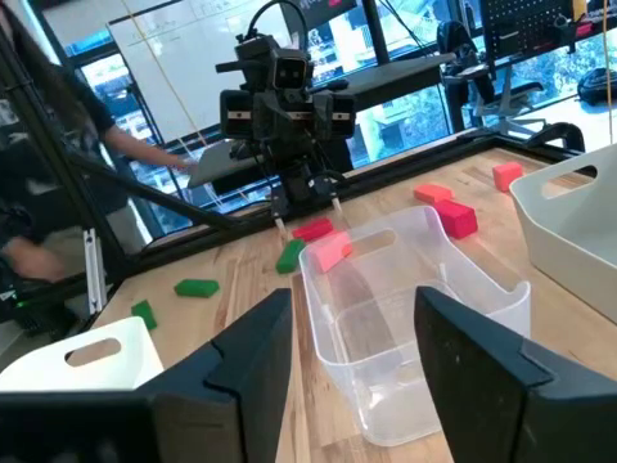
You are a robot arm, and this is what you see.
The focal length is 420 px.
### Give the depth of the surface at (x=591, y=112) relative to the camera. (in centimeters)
297.4cm.

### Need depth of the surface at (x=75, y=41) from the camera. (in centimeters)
277.7cm.

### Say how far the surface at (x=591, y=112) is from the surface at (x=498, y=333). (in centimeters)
365.6cm.

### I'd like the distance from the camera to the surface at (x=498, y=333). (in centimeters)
7.6cm.

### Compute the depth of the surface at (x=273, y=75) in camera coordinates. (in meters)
0.573m.

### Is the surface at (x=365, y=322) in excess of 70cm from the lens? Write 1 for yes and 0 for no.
0

